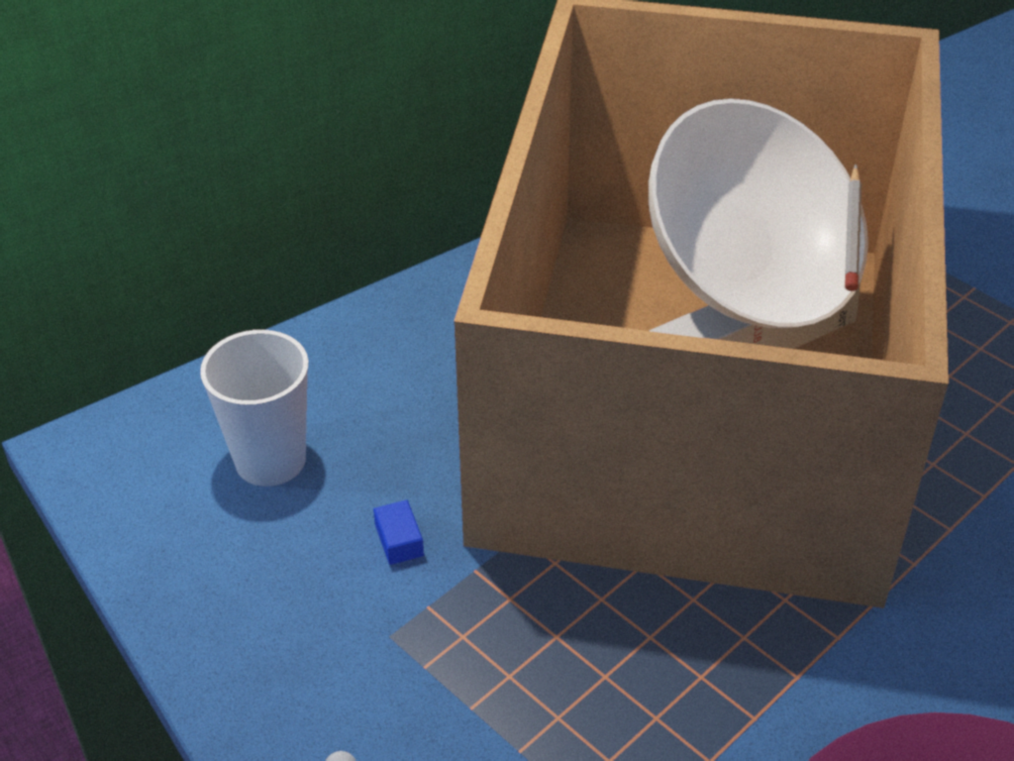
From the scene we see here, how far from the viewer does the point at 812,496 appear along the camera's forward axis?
3.187 feet

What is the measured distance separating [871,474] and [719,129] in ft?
1.040

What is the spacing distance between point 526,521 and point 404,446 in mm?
147

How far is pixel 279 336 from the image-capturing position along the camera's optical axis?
3.582ft

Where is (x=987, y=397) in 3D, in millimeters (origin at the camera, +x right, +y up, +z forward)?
(382, -14, 1182)

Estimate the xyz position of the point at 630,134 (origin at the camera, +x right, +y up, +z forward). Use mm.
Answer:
(105, 210, 1268)

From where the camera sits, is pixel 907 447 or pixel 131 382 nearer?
pixel 907 447

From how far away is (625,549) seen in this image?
1045 mm

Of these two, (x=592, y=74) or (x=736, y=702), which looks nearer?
(x=736, y=702)

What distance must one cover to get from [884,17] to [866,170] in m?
0.534

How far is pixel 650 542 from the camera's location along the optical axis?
103.5 cm

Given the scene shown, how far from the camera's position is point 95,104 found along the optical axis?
1.180 metres

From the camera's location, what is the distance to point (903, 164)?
1.163 m

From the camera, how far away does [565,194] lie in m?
1.312

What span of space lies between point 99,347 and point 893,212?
696 millimetres

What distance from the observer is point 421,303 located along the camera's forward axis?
1.266 metres
